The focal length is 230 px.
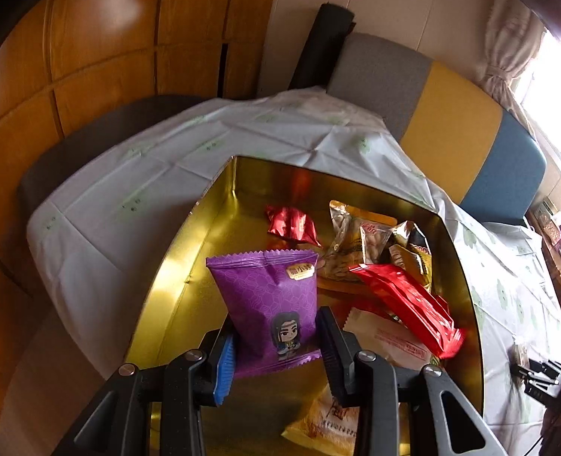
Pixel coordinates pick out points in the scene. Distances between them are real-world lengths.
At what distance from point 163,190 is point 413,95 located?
95.0cm

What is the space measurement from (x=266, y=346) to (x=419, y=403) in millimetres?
65

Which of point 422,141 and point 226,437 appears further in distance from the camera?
point 422,141

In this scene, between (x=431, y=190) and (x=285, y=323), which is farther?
(x=431, y=190)

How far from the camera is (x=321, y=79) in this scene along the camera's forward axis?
2.942 feet

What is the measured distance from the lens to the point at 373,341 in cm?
14.6

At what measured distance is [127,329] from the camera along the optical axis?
0.151 meters

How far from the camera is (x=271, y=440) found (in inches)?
4.40

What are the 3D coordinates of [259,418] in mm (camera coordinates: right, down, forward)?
(-15, 137, 123)

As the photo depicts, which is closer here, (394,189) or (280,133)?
(394,189)

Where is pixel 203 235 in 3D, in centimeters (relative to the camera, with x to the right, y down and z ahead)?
(-7.5, 0.7, 21.7)

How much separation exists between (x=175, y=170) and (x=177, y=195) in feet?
0.194

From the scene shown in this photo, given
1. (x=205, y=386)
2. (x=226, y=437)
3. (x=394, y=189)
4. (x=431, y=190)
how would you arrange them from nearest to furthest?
(x=205, y=386) < (x=226, y=437) < (x=394, y=189) < (x=431, y=190)

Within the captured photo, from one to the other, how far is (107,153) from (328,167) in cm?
39.4

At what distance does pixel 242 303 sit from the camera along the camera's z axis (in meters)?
0.087

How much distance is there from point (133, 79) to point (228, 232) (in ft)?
2.380

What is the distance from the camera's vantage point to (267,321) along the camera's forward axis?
86mm

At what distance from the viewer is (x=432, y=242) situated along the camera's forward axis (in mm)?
257

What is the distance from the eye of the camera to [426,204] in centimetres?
34.9

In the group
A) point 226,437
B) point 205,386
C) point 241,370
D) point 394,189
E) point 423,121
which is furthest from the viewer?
point 423,121

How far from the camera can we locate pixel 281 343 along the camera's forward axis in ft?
0.285

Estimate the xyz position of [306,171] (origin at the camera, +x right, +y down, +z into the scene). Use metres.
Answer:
(0.029, -0.063, 0.251)

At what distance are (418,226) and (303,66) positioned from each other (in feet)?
3.251
